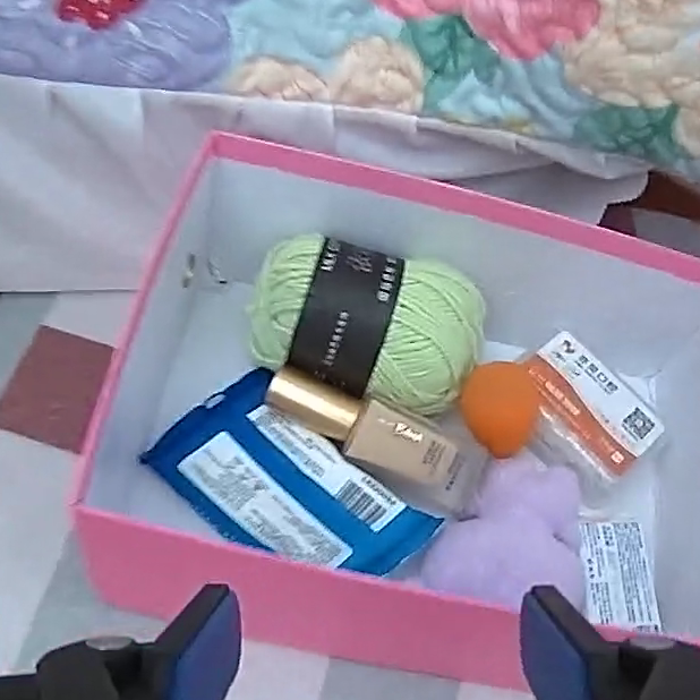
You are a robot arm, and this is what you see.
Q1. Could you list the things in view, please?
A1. A pink box, green yarn, a blue packet, a beige bottle with a gold cap, an orange sponge-like object, a fluffy purple item, an orange and white package, a white printed label, a floral cover and two gripper fingers.

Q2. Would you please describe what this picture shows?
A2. An open pink box with a white interior holds an assortment of small items, with a floral quilted cover behind it and dark gripper fingers at the bottom edge.

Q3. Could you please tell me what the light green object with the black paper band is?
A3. A ball of yarn.

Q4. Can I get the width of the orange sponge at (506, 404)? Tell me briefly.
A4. 1.6 inches, roughly.

